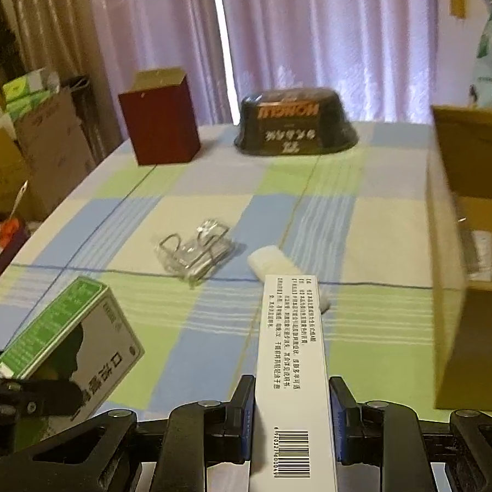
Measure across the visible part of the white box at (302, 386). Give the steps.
Physical size ≈ 2.3 cm
Edges: (255, 385), (328, 387)
Apparent size = √((328 − 255)² + (387 − 385)²) = 73 px
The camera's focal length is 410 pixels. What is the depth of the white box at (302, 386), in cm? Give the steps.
Distance = focal length × physical size ÷ apparent size = 410 × 2.3 ÷ 73 = 12.9 cm
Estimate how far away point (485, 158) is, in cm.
46.7
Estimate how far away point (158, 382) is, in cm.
34.3
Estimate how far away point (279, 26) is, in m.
1.34
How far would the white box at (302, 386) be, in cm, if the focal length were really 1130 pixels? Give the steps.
Distance = focal length × physical size ÷ apparent size = 1130 × 2.3 ÷ 73 = 35.6 cm
